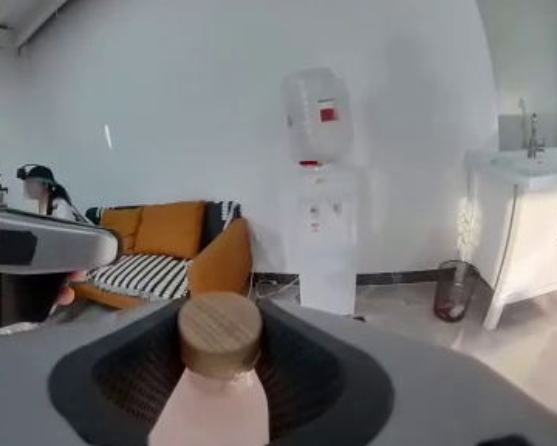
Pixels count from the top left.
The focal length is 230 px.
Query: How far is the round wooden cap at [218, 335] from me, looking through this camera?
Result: About 0.087 m.
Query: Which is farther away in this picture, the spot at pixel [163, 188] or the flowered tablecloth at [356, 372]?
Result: No flowered tablecloth in view, so I can't say.
